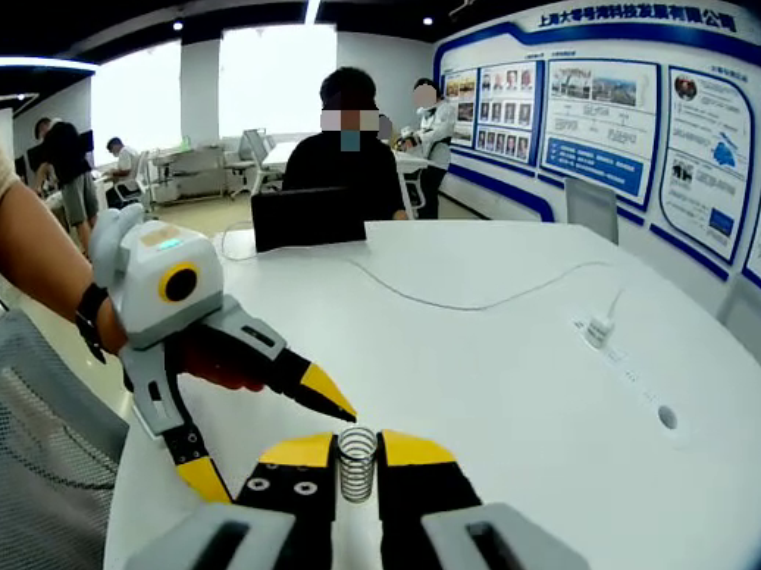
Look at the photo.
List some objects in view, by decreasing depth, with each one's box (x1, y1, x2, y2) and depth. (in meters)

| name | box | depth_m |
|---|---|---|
| white office chair | [223, 159, 257, 198] | 3.987 |
| white office chair | [135, 150, 159, 213] | 3.340 |
| blue white poster board | [444, 69, 477, 147] | 3.322 |
| blue white poster board | [475, 62, 539, 165] | 2.499 |
| white office chair | [403, 169, 426, 213] | 2.399 |
| gray mesh chair | [564, 178, 618, 244] | 1.165 |
| black laptop | [251, 188, 366, 253] | 0.576 |
| white charger plug | [583, 316, 614, 350] | 0.331 |

